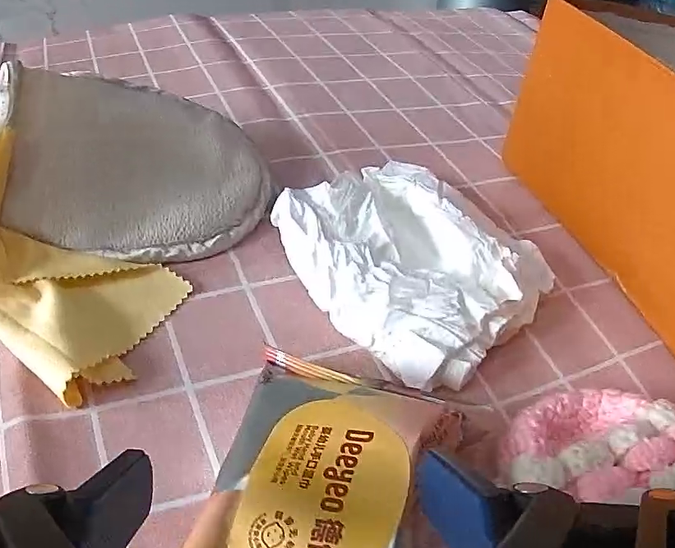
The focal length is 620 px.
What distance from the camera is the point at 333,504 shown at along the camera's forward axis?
158mm

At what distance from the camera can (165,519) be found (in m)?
0.19

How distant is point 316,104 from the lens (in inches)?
15.94

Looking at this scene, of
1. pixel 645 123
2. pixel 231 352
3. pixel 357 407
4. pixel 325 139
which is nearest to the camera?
pixel 357 407

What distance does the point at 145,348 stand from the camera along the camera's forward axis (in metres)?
0.24

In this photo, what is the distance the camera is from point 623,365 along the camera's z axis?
26.9cm

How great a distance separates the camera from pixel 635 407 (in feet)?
0.68

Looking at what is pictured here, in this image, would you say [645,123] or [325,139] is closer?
[645,123]

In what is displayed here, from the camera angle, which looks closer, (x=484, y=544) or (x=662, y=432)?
(x=484, y=544)

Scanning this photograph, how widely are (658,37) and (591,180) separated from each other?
147 mm

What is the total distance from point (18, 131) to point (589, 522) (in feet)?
0.92

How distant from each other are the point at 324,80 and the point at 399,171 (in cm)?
14.3

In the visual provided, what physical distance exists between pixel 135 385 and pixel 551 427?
0.515 feet

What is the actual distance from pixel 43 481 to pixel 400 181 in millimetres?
206

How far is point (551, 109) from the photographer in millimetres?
330

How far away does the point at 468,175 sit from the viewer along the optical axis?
1.204ft

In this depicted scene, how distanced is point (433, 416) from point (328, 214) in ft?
0.40

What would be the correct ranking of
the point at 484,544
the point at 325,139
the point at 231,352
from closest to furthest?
the point at 484,544, the point at 231,352, the point at 325,139

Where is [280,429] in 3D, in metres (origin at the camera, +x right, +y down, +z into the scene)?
(-0.017, 0.047, 0.183)

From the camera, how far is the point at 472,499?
10.6 centimetres

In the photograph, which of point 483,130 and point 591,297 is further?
point 483,130

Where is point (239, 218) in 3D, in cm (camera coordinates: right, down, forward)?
(-4.7, -2.7, 29.4)

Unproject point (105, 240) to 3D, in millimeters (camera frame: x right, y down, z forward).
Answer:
(-106, -16, 268)
